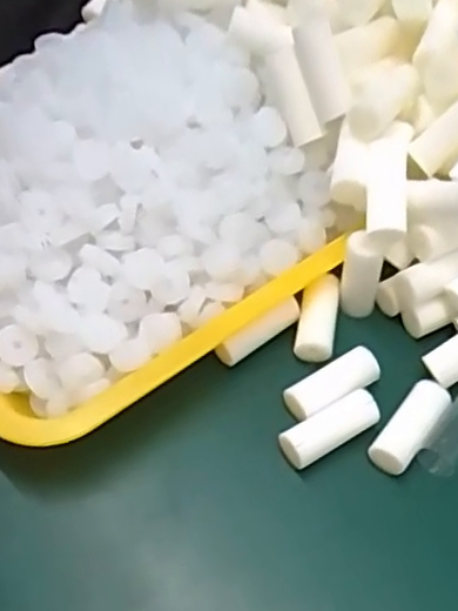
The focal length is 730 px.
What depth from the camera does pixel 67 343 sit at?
371 millimetres

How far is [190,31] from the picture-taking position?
463 millimetres

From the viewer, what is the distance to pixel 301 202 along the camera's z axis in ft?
1.44

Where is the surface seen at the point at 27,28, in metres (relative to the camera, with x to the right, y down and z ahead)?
(-0.128, -0.173, 0.519)

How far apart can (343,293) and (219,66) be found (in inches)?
5.78

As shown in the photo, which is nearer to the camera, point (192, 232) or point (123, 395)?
point (123, 395)

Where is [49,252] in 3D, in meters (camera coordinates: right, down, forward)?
(-0.091, -0.025, 0.393)

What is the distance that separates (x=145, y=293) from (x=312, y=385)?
100 millimetres

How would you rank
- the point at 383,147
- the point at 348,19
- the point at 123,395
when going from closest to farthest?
the point at 123,395 < the point at 383,147 < the point at 348,19

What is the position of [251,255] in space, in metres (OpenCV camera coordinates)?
(0.013, -0.026, 0.412)

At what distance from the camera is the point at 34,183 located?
0.40m

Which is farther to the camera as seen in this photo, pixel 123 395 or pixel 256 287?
pixel 256 287

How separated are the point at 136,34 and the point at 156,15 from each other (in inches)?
0.85

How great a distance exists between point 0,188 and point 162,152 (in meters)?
0.09

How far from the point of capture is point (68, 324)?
38.2 centimetres

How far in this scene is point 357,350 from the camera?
1.277 ft

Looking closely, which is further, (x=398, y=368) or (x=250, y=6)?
(x=250, y=6)

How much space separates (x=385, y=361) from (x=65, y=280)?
0.17 m

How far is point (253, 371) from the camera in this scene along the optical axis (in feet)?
1.30

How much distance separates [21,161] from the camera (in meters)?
0.40

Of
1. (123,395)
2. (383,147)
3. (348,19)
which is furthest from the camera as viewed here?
(348,19)

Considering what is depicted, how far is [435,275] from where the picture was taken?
39.9 cm

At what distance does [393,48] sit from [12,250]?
243mm
